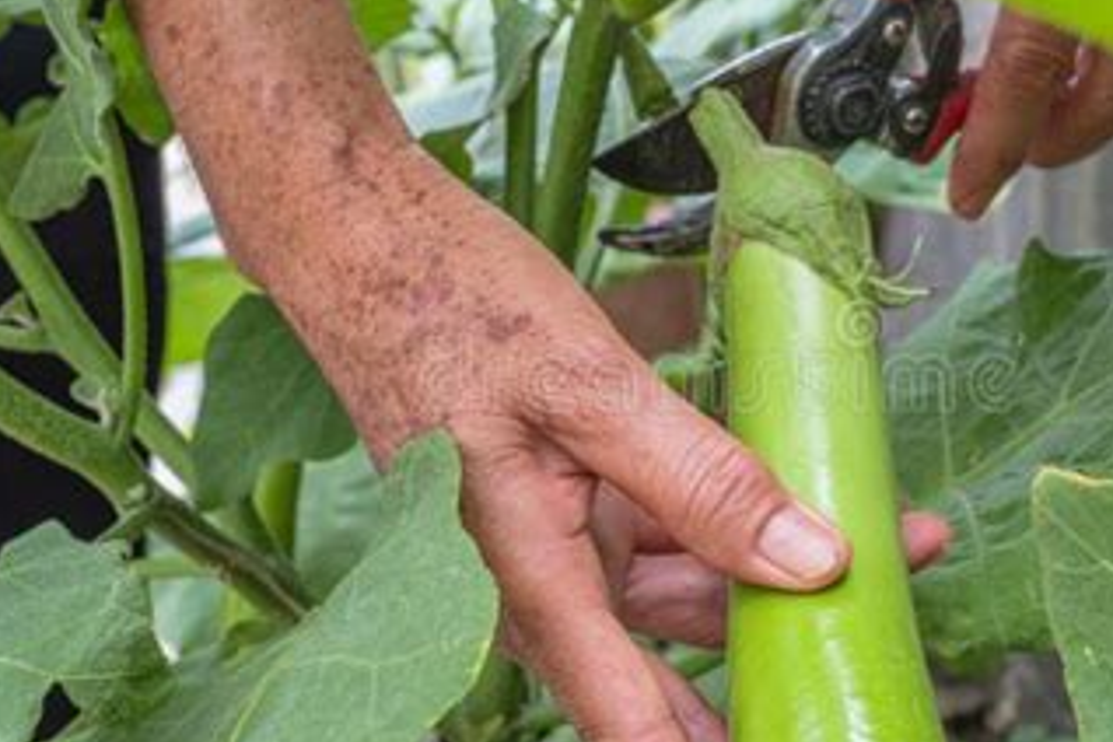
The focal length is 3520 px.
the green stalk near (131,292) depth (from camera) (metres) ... 0.90
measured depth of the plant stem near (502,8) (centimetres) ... 100
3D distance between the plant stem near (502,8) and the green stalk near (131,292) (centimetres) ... 16
